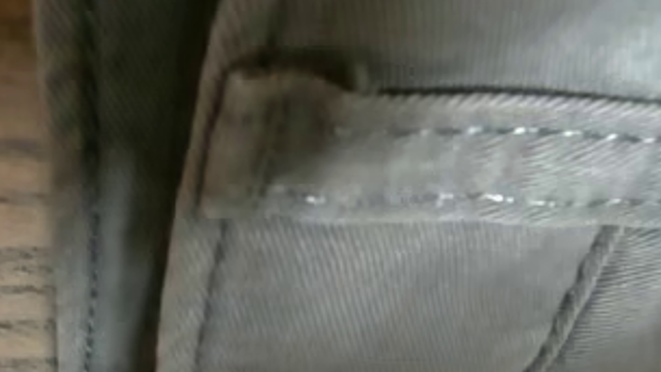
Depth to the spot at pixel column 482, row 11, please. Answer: Maybe 68 mm.
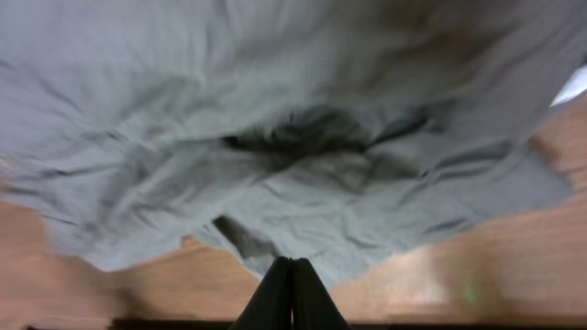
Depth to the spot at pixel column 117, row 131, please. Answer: Maybe 262 mm.
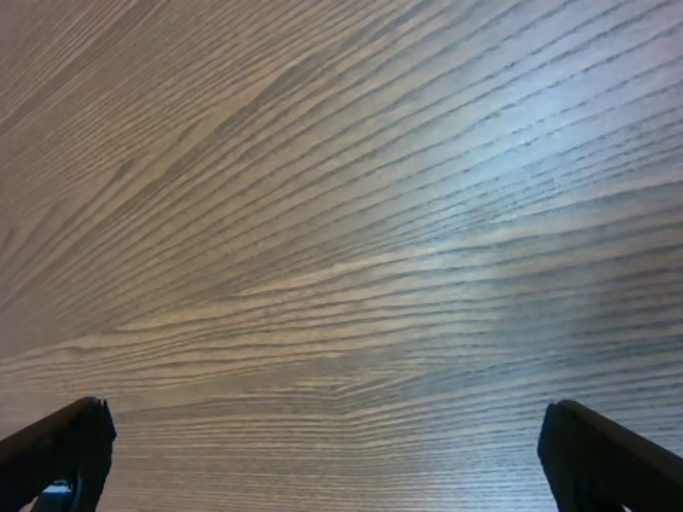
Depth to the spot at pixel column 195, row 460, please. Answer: Maybe 364 mm.
